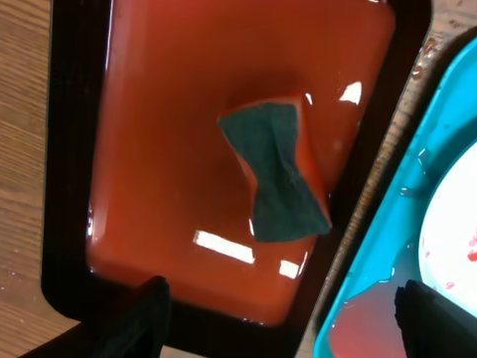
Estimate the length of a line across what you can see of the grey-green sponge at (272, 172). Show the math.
Physical span ≈ 8.8 cm
Endpoints: (254, 107), (292, 240)
Apparent span = √((292 - 254)² + (240 - 107)²) = 138 px
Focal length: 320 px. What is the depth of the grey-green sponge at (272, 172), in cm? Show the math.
Depth = focal length × physical span / apparent span = 320 × 8.8 / 138 = 20.4 cm
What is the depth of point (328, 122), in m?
0.211
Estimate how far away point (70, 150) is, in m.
0.206
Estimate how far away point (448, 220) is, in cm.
22.5
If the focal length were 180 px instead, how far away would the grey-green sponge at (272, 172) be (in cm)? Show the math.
Depth = focal length × physical span / apparent span = 180 × 8.8 / 138 = 11.5 cm
